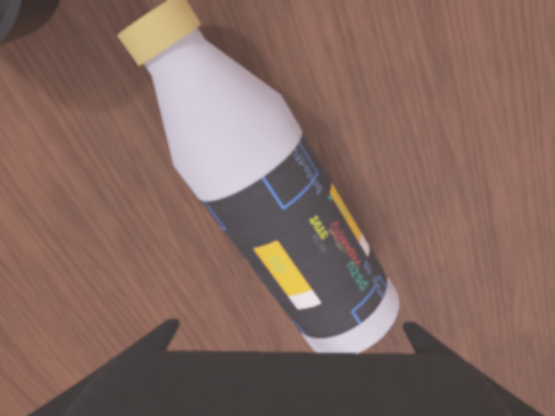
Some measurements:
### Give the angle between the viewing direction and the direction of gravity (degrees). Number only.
27

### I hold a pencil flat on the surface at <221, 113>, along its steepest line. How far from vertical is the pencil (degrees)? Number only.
61

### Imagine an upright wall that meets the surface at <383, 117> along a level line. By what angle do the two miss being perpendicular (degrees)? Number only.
0

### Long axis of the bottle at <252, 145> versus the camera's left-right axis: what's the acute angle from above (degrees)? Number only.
59

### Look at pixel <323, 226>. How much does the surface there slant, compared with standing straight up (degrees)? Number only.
52

